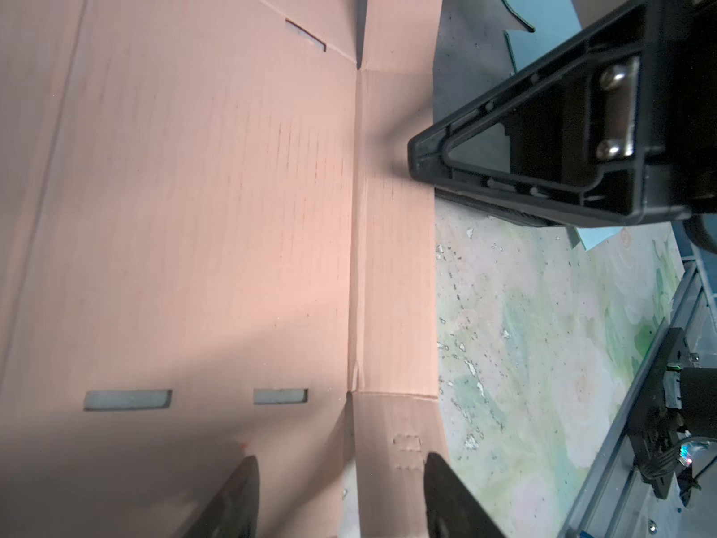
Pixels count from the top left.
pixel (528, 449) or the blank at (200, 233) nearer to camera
the blank at (200, 233)

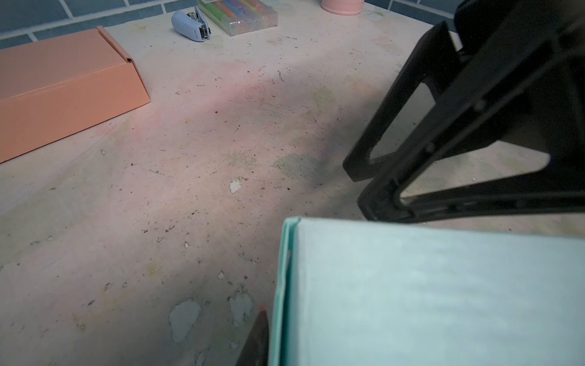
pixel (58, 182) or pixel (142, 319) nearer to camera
pixel (142, 319)

